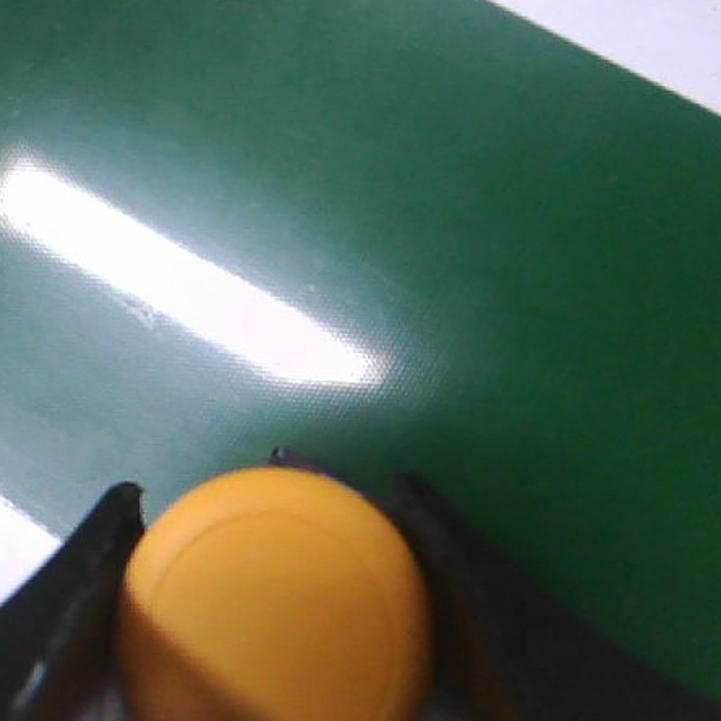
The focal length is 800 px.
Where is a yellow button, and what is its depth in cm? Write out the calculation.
Position in the image: (276, 611)
Opposite edges: (122, 600), (426, 600)
Size in the image = 426 - 122 = 304 px
Actual size: about 3.2 cm
Depth = focal length * actual size / size in the image = 800 * 3.2 / 304 = 8.4 cm
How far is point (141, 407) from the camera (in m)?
0.172
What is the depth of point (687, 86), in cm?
24.4
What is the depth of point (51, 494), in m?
0.172
